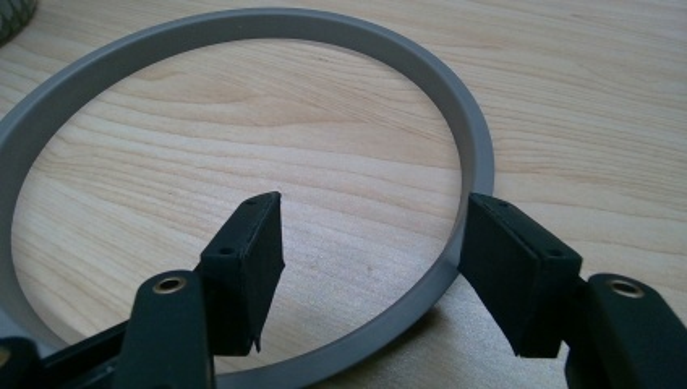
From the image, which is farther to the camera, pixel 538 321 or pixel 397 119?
pixel 397 119

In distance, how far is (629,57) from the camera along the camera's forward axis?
207mm

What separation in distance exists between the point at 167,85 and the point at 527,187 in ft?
0.61

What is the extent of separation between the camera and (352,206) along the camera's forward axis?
0.465ft

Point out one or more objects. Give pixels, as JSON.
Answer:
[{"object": "ring", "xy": [452, 98]}]

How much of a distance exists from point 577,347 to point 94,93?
22.6 centimetres

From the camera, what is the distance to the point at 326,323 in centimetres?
11.4

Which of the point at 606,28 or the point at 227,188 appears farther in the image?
the point at 606,28

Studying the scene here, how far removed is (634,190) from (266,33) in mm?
208

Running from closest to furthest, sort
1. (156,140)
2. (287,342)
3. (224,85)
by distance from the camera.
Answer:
(287,342) → (156,140) → (224,85)

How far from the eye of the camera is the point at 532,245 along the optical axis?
0.225ft

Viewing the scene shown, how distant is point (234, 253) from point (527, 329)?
59 millimetres

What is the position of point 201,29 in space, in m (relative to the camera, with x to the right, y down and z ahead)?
(-0.083, -0.097, 0.207)

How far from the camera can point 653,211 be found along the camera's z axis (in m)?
0.14

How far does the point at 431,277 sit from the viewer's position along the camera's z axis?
104mm

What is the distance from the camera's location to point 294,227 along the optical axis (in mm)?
136

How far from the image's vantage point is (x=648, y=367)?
0.154 ft

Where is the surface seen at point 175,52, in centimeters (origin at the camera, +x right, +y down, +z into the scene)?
(-9.9, -8.4, 20.7)
